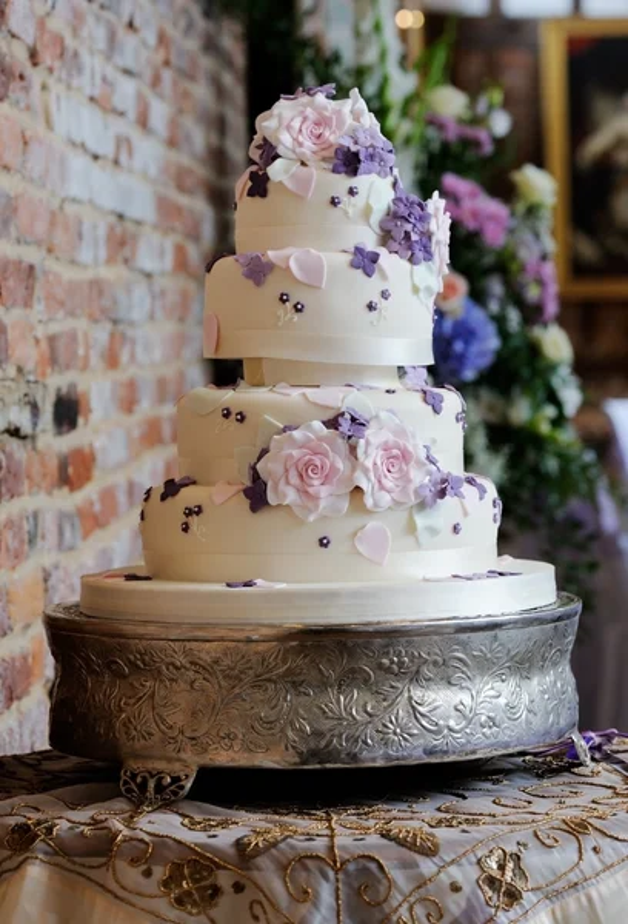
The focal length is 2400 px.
**Question:** real length of the silver cake stand?
**Answer:** around 0.42 meters

**Question:** Distance from the wedding cake at (322,410) to the silver cake stand at (305,692)?
**Answer:** around 0.25 meters

**Question:** How much length does the wedding cake at (322,410) have?
**Answer:** around 0.45 meters

